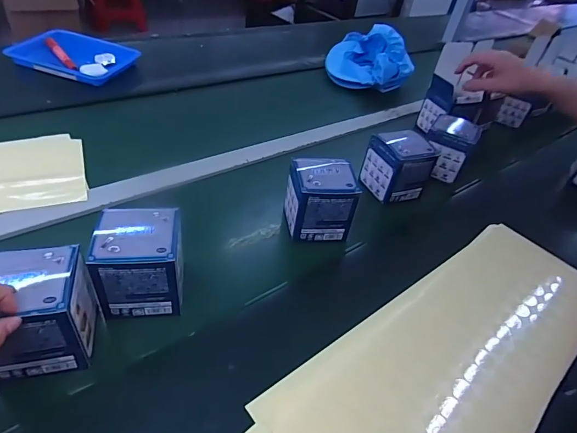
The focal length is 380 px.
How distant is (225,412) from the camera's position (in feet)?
1.156

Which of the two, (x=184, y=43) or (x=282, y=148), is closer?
(x=282, y=148)

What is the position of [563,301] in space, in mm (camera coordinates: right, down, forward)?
(359, 111, 500)

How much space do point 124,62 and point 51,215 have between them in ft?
1.601

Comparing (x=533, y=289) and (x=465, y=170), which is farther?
(x=465, y=170)

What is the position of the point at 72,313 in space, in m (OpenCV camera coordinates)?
(-0.188, 0.084, 0.330)

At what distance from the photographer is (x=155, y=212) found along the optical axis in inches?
16.23

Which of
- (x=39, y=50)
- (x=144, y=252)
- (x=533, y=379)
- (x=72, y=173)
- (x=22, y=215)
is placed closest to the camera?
(x=144, y=252)

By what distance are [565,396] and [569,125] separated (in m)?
0.792

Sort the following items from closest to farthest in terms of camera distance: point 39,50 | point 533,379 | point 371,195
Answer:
1. point 533,379
2. point 371,195
3. point 39,50

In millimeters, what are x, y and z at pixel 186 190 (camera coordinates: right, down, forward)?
(-185, -47, 688)

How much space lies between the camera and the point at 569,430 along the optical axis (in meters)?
0.399

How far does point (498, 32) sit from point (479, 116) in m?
1.324

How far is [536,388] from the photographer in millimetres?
417

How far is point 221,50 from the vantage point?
3.452ft

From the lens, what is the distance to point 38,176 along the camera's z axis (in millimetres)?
559

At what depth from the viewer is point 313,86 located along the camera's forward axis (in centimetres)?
104.4

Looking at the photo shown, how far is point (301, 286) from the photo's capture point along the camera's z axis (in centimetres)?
61.4

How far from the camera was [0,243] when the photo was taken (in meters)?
0.464

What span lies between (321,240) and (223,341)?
25.9cm

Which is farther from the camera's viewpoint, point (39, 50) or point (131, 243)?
point (39, 50)

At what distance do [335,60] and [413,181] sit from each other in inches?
21.49

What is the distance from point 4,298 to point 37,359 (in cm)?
8.4
